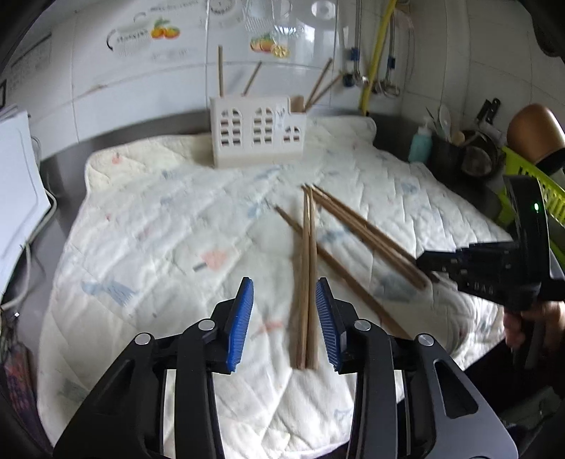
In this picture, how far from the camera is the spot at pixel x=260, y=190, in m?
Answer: about 0.339m
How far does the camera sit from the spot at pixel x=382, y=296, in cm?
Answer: about 18.9cm
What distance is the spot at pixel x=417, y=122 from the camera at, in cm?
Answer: about 58.9cm
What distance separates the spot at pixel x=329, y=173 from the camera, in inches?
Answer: about 16.1in
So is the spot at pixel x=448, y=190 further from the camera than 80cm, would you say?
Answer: no
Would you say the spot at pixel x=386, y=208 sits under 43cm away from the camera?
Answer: yes
